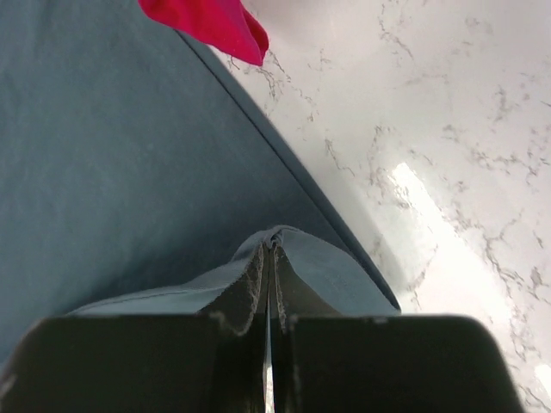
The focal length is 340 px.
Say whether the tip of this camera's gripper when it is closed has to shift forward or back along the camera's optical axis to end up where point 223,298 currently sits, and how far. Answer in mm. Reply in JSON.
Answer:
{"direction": "back", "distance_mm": 60}

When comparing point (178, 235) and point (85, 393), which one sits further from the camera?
point (178, 235)

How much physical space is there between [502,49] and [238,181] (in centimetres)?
17.2

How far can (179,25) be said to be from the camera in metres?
0.158

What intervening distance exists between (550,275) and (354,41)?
18.0 centimetres

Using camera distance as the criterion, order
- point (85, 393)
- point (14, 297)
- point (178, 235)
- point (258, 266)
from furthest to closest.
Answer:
point (14, 297) > point (178, 235) > point (258, 266) > point (85, 393)

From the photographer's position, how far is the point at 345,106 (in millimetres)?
207

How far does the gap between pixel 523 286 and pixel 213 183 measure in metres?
0.205

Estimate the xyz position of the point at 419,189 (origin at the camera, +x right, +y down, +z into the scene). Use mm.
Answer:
(89, -11, 204)

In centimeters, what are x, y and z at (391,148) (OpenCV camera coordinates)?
(7.1, -3.6, 20.4)

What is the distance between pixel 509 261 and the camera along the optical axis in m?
0.199

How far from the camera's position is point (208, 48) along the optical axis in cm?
22.1

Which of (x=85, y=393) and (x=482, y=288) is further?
(x=482, y=288)

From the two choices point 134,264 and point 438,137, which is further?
point 134,264

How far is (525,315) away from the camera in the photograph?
20.2 centimetres

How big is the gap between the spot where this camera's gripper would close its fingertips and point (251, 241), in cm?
8.6

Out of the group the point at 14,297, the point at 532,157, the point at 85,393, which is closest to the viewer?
the point at 85,393

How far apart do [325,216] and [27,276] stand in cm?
26.9

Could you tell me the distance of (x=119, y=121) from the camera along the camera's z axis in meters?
0.246

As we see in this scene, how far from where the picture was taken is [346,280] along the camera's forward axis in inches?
8.69

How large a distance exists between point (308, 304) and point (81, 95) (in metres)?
0.251

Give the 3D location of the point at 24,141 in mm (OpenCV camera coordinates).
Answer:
(-203, -54, 271)

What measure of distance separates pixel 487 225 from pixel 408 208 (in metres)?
0.046

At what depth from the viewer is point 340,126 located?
20.9cm

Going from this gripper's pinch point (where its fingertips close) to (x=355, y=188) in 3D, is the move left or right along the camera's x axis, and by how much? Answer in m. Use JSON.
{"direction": "right", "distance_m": 0.053}

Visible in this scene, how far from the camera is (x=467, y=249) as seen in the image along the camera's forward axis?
204 millimetres

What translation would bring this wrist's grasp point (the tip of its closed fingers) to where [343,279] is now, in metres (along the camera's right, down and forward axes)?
(0.048, 0.026, 0.072)
